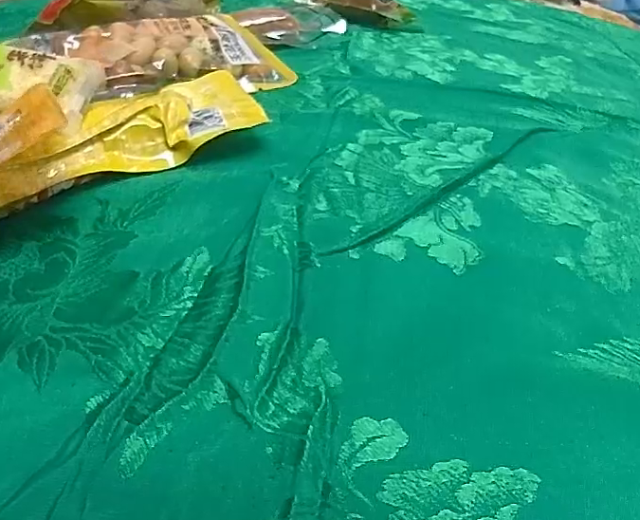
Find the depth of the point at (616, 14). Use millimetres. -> roughly 1075 mm
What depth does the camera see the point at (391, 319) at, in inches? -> roughly 7 in
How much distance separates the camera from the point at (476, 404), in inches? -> roughly 6 in
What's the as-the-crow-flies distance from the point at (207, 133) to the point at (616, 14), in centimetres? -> roughly 119 cm
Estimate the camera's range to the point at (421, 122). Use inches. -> roughly 11 in
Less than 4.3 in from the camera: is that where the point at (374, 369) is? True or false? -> false
